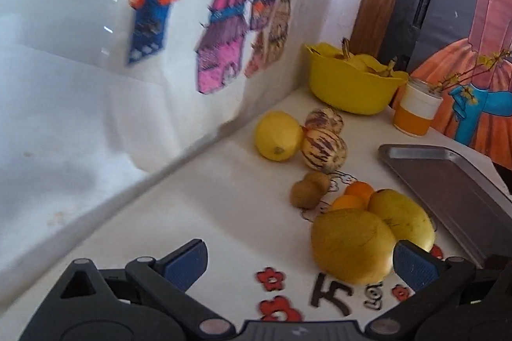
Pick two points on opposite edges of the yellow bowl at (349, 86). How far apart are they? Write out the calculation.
Real size: about 16.5 cm
Opposite edges: (310, 68), (392, 98)
Size in the image = sqrt((392 - 310)^2 + (98 - 68)^2) = 87 px
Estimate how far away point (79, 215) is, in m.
0.154
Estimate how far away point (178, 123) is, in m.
0.218
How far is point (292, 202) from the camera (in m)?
0.275
